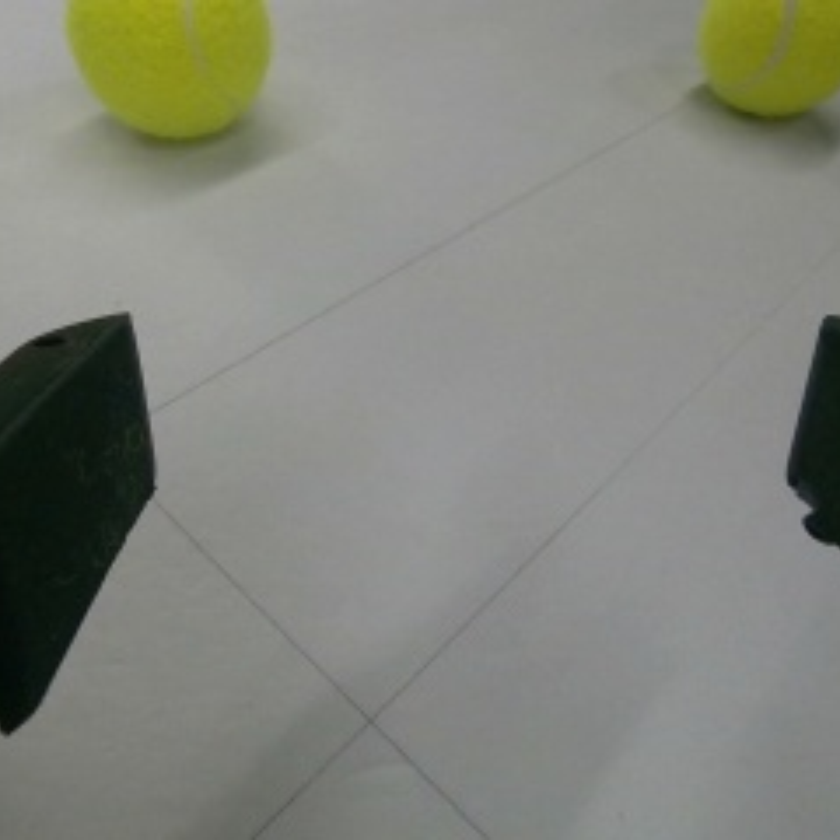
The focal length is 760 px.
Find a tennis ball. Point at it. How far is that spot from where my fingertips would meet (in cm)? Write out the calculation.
Where the fingertips would meet: pixel (456, 387), depth ≈ 10.8 cm
Tennis ball: pixel (169, 54), depth ≈ 23.5 cm
Ahead = object depth - fingertip depth = 23.5 - 10.8 = 12.7 cm
Right of the fingertips ≈ -8.3 cm
Down from the fingertips ≈ -10.9 cm
Total distance = √(ahead² + right² + down²) = √(12.7² + (-8.3)² + (-10.9)²) = 18.7 cm
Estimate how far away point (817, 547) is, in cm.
17.6
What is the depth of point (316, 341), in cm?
20.6
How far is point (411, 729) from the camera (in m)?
0.138
